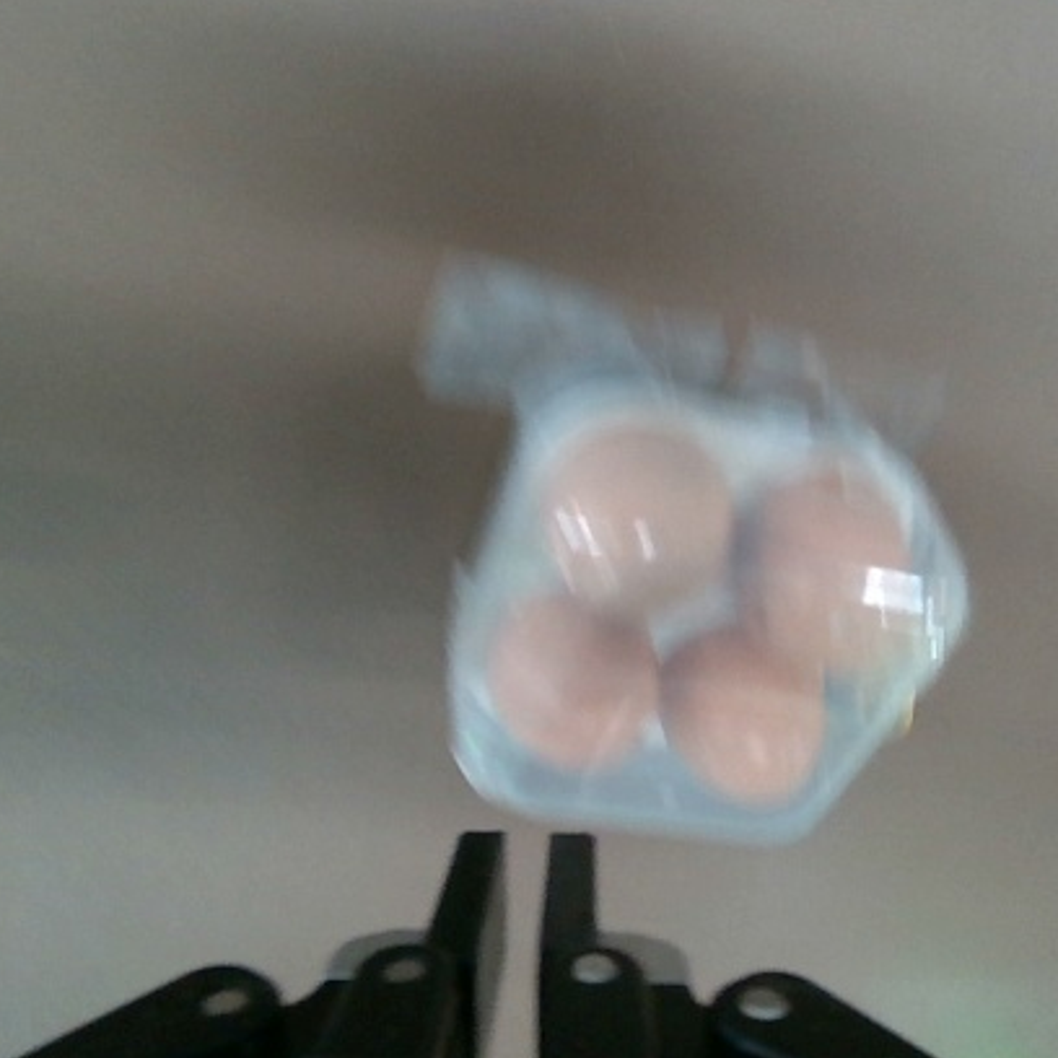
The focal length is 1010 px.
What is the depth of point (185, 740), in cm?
29.2
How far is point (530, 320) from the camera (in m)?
0.23
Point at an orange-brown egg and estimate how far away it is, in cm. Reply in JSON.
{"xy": [636, 501], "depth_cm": 21.2}
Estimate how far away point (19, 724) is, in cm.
27.8
